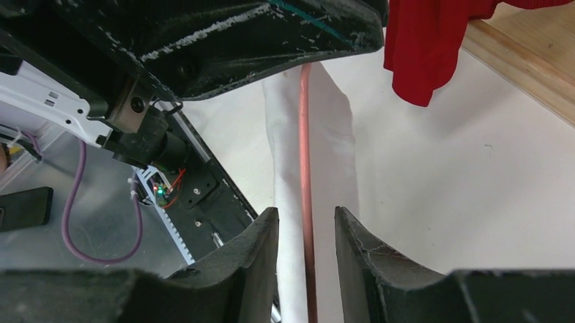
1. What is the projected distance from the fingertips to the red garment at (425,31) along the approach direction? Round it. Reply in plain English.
Ignoring sideways offset, the red garment at (425,31) is ahead of the fingertips along the gripper's axis by 22 centimeters.
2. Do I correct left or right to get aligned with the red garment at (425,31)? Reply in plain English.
The red garment at (425,31) lies to the gripper's right.
